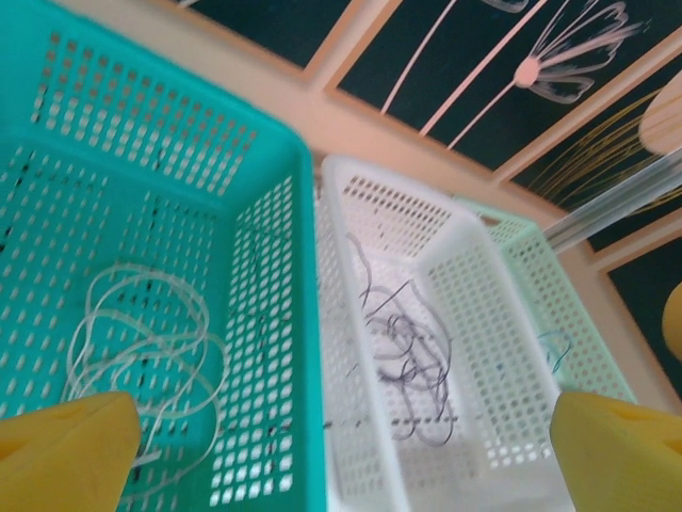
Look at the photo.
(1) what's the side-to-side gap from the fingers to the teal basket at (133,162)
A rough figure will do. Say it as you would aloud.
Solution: left by nineteen centimetres
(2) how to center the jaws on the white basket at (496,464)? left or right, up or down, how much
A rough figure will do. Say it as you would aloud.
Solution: right by sixteen centimetres, down by thirty-one centimetres
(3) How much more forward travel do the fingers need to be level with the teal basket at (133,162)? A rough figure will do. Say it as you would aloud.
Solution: thirty-one centimetres
